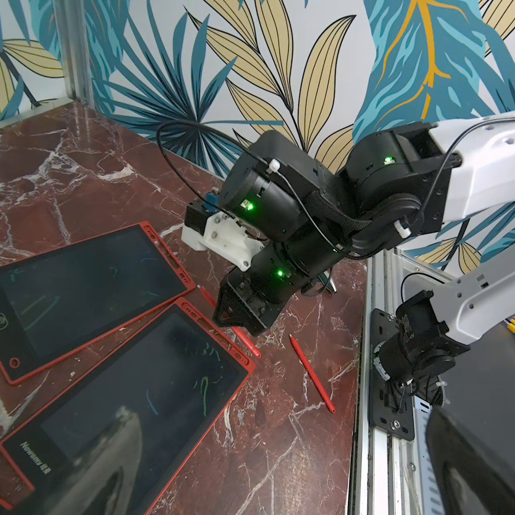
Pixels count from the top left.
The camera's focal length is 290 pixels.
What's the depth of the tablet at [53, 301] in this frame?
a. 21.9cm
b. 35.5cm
b
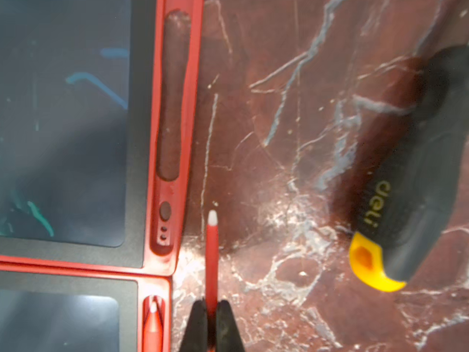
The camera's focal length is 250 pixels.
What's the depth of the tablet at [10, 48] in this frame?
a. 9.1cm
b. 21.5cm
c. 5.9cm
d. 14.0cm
a
